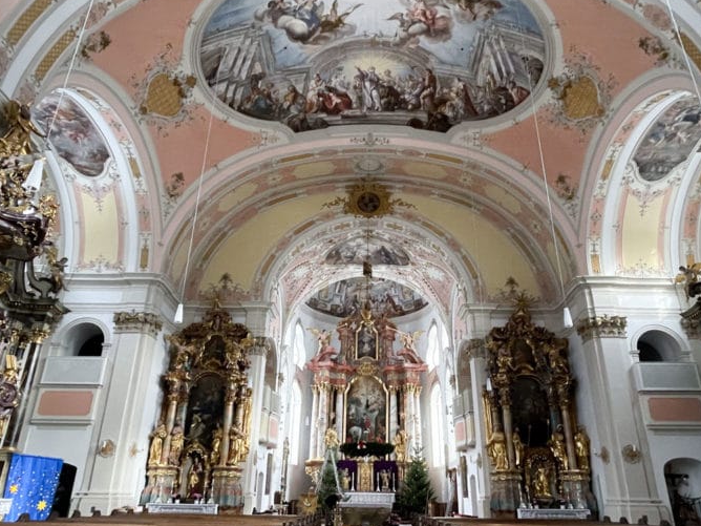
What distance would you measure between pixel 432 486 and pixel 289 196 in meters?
14.7

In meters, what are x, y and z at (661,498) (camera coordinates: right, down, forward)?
(6.49, 4.90, 10.19)

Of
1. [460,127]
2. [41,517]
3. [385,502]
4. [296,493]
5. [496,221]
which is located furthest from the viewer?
[296,493]

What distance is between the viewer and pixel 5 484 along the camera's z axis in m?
10.6

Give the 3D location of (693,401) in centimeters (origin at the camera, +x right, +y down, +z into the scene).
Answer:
(758, 306, 1079)

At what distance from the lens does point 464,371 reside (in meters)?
16.1

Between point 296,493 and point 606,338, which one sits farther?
point 296,493

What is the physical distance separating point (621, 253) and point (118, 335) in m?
12.3

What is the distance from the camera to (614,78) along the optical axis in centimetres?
1008

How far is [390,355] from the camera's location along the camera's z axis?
26.2m

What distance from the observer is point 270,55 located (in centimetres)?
1134

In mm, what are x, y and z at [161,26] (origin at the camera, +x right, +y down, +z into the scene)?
(-3553, -4469, 10102)

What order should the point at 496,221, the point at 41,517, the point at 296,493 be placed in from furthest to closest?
1. the point at 296,493
2. the point at 496,221
3. the point at 41,517

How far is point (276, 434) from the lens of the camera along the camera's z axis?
1730 cm

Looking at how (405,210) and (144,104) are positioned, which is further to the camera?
(405,210)

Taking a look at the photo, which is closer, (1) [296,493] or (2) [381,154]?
(2) [381,154]

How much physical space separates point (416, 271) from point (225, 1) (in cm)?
1284

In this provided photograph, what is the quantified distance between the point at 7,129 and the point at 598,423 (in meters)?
12.4

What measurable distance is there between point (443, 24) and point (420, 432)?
62.5 feet

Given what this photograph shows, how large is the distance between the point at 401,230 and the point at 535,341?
5.59 metres

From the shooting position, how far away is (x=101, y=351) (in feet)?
43.6

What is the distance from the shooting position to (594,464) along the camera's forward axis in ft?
38.1

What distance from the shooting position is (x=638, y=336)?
38.8 feet
